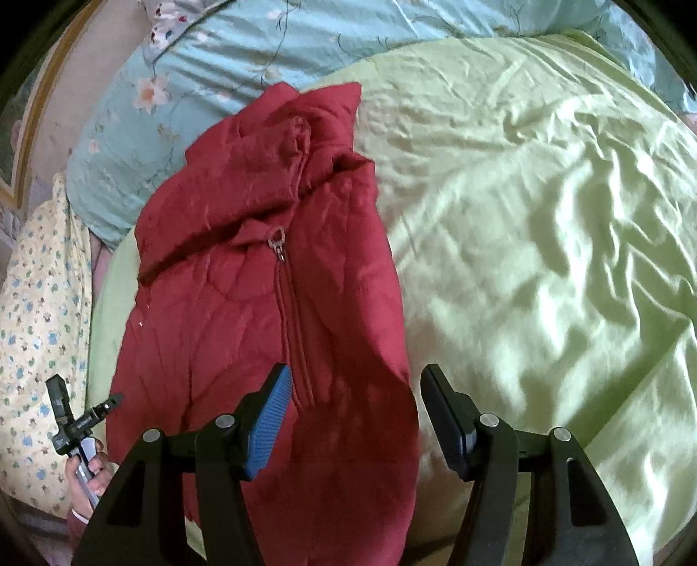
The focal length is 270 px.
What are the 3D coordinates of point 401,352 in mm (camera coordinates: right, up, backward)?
(24, -26, -128)

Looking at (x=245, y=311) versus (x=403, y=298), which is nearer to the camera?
(x=403, y=298)

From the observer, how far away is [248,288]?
0.742 ft

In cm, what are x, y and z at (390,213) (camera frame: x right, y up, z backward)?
(3.1, 6.9, -21.0)

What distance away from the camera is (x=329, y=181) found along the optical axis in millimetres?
239

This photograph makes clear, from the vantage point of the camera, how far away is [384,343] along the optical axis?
0.13m

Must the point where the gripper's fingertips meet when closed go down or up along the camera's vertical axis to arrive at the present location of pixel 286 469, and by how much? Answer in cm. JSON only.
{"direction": "down", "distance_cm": 5.6}

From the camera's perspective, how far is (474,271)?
15.3cm

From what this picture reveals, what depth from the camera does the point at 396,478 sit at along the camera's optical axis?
0.308 feet

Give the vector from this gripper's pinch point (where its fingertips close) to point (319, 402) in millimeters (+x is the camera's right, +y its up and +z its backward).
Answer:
(-20, -21, -12)

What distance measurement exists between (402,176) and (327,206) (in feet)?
0.26

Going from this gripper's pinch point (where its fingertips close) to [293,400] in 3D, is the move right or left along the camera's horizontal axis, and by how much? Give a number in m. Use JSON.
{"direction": "left", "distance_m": 0.037}

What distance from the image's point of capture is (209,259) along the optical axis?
0.955ft

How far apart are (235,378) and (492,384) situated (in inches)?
6.74

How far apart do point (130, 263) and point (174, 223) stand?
38.9cm

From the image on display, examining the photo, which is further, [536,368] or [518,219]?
[518,219]

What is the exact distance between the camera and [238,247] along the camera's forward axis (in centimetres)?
27.2

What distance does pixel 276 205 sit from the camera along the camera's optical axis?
9.79 inches

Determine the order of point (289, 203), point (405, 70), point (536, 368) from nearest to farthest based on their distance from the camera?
point (536, 368) < point (289, 203) < point (405, 70)

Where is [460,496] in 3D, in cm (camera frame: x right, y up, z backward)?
(5.2, -9.7, -9.7)

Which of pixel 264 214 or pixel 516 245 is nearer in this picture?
pixel 516 245

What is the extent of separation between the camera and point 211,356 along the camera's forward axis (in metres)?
0.21

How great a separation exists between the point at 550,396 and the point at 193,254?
39.1 centimetres

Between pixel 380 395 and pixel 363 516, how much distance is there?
0.189 ft

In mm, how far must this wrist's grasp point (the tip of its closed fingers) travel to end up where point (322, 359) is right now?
30

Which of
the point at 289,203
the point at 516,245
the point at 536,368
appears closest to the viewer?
the point at 536,368

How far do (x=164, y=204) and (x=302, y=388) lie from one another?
36.4 centimetres
